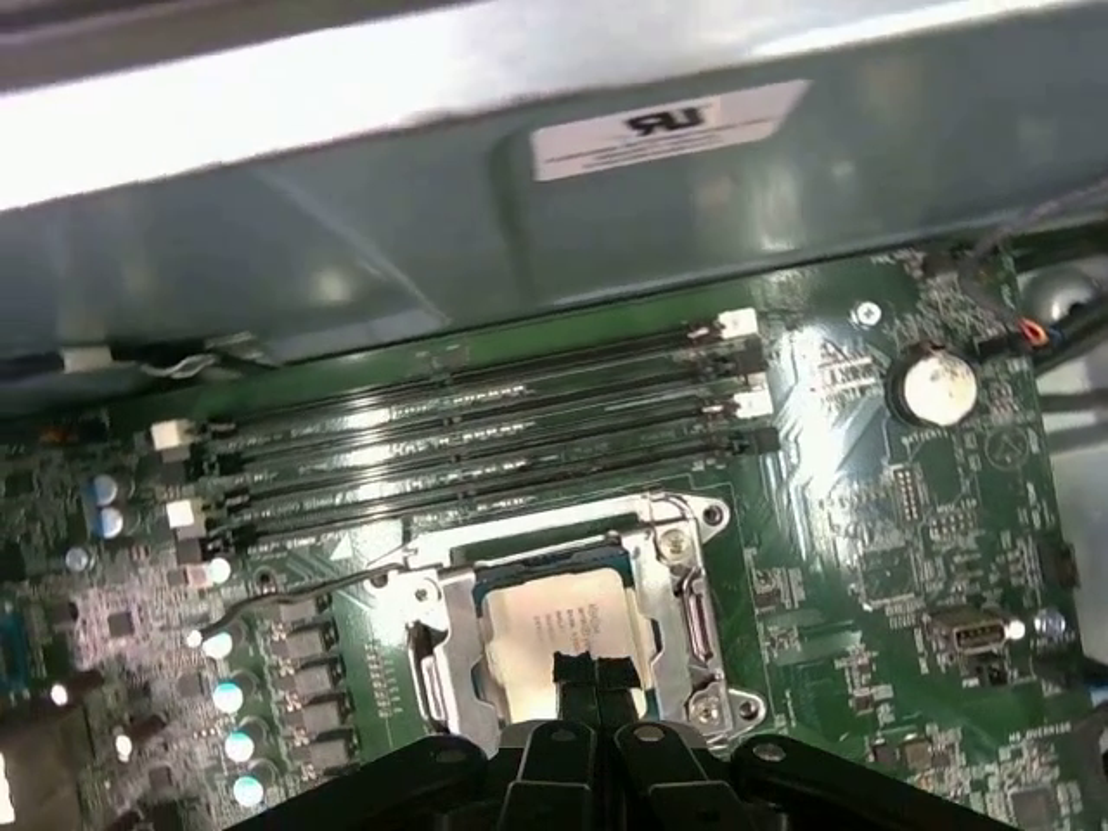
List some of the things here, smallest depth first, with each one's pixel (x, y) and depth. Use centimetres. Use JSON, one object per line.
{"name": "black cable", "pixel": [18, 367], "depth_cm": 13.9}
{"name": "silver cylindrical capacitor", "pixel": [106, 489], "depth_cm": 18.4}
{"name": "silver cylindrical capacitor", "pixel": [111, 521], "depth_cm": 18.4}
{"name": "silver cylindrical capacitor", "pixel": [220, 644], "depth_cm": 18.5}
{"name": "metal CPU socket", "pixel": [489, 606], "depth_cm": 18.5}
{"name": "silver cylindrical capacitor", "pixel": [229, 695], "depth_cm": 18.5}
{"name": "silver cylindrical capacitor", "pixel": [248, 738], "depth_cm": 18.5}
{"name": "silver cylindrical capacitor", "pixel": [250, 790], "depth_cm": 18.5}
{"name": "black cable", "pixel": [246, 605], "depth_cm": 19.1}
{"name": "green motherboard", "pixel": [892, 587], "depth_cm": 19.2}

